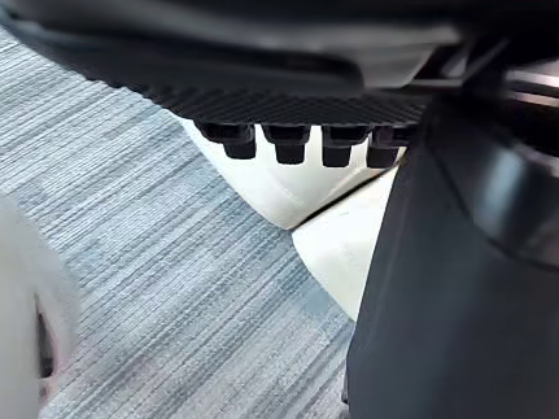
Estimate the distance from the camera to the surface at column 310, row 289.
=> 63.6 centimetres
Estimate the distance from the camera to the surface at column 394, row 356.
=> 6.2 centimetres
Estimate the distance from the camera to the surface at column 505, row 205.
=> 4.3 centimetres
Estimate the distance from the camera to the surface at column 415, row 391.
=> 5.8 centimetres
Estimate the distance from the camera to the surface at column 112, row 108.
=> 60.7 centimetres
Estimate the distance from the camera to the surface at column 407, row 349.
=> 5.9 centimetres
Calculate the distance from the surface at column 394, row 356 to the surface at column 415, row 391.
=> 0.6 centimetres
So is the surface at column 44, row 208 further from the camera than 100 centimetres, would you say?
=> No
